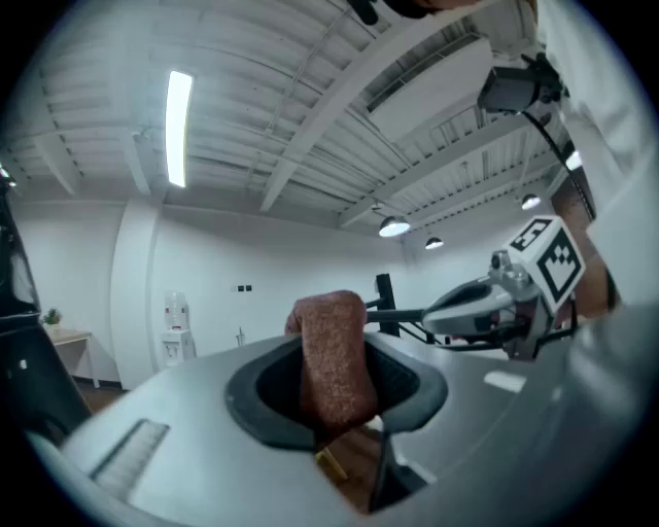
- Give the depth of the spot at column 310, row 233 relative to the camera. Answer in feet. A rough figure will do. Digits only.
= 9
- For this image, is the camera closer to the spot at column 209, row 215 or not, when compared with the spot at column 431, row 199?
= Yes.
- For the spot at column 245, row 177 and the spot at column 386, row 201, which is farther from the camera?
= spot at column 386, row 201
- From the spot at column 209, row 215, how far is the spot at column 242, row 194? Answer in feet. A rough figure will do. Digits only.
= 2
